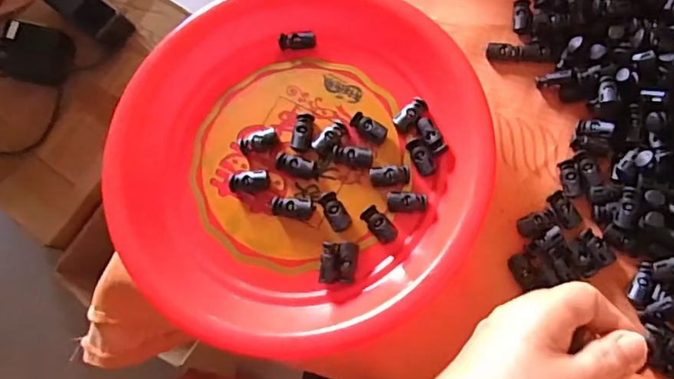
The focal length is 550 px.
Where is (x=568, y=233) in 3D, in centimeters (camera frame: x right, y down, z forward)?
(15.7, 3.0, 36.0)

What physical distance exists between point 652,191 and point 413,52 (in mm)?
188

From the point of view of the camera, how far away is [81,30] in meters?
0.832

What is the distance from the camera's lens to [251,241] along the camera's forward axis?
390 mm

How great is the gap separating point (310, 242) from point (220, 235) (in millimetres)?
64

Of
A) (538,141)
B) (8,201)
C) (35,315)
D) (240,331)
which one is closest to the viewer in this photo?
(240,331)

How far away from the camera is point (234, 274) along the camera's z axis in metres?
0.379

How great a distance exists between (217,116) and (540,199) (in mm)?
243

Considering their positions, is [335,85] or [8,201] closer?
[335,85]

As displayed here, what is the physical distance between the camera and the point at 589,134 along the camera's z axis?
0.371 metres

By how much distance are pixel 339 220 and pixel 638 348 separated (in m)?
0.194

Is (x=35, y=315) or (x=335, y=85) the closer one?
(x=335, y=85)

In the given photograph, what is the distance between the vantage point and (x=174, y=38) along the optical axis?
0.408 m

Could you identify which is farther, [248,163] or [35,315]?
[35,315]

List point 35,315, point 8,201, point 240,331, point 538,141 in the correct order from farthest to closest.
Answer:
point 35,315 → point 8,201 → point 538,141 → point 240,331

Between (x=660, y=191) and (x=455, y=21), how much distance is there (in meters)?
0.197

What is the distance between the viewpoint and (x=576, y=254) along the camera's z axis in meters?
0.354

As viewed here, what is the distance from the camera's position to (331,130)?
0.388 metres

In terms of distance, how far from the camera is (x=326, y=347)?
35.6 cm

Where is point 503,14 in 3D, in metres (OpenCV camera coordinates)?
(0.131, -0.139, 0.417)

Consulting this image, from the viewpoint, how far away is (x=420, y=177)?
0.378 meters

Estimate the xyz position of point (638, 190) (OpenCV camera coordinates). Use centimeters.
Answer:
(19.8, 0.1, 34.3)

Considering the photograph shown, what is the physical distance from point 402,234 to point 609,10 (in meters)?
0.220
